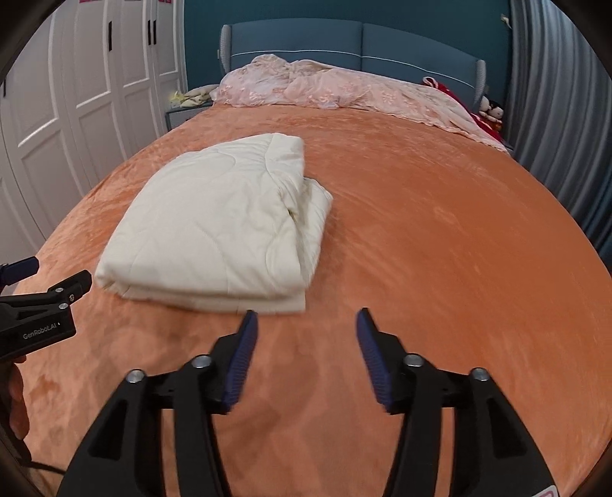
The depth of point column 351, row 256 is 29.9 cm.
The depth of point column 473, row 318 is 22.9 cm.
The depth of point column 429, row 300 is 25.0 cm.
